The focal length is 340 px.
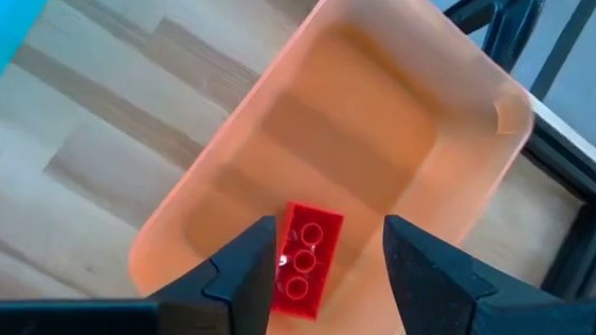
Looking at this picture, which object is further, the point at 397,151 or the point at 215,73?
the point at 397,151

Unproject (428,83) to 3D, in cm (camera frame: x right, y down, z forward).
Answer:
(8.5, -5.5, 22.2)

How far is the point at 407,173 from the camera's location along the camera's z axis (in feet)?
0.779

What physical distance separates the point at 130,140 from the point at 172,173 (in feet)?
0.100

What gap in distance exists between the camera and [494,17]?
227 mm

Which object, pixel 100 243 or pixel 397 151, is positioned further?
pixel 397 151

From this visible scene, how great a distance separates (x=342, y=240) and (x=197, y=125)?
11.9 cm

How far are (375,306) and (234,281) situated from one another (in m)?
0.190

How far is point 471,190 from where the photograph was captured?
0.617 feet

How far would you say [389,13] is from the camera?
0.188m

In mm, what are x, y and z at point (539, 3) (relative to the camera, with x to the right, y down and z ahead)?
(142, -97, 200)

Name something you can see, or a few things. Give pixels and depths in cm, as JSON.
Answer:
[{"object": "red block", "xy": [304, 257], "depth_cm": 20.1}, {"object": "orange bin", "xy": [381, 117], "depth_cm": 23.3}]

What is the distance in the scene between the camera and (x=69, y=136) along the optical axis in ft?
0.647

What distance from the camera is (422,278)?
79 millimetres

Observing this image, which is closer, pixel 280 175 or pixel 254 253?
pixel 254 253

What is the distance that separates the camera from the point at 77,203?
0.648ft

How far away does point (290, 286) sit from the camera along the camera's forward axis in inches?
7.87

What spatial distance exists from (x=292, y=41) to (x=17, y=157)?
16.6 centimetres
